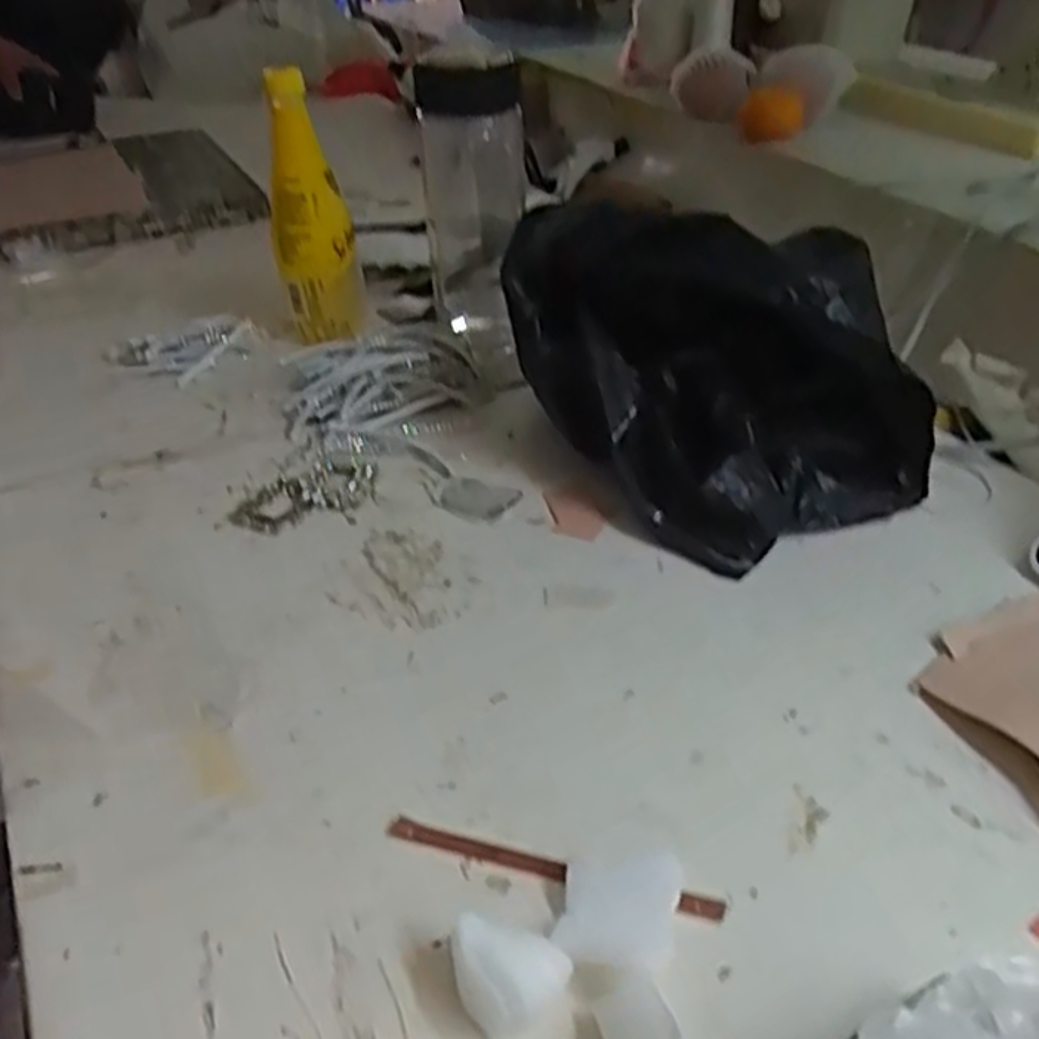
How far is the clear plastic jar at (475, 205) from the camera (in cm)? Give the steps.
Edges: (466, 63), (485, 380)
Real span ≈ 24.4 cm
Apparent span = √((485 − 466)² + (380 − 63)²) = 318 px
Focal length ≈ 1010 px
Depth = focal length × real span ÷ apparent span = 1010 × 24.4 ÷ 318 = 77.5 cm
